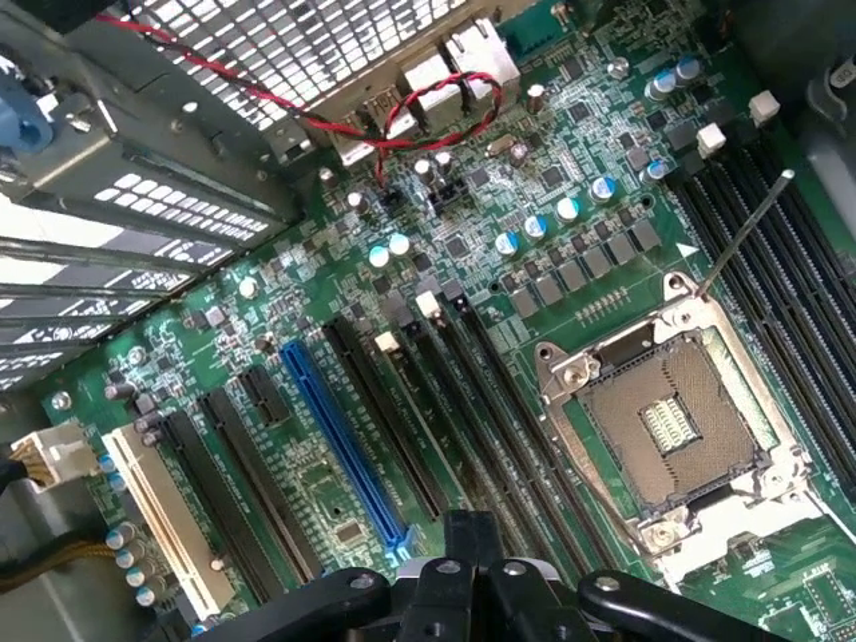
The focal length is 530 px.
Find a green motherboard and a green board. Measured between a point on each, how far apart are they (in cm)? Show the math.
Green motherboard: at (456, 434), depth ~ 21.2 cm
Green board: at (789, 582), depth ~ 20.3 cm
Gap across the image ~ 14.2 cm
Depth gap = 21.2 - 20.3 = 0.9 cm
Straight-line distance = sqrt(gap across the image**2 + depth gap**2) = sqrt(14.2**2 + 0.9**2) = 14.2 cm
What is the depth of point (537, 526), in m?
0.211
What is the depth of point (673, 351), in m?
0.202
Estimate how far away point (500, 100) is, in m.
0.195
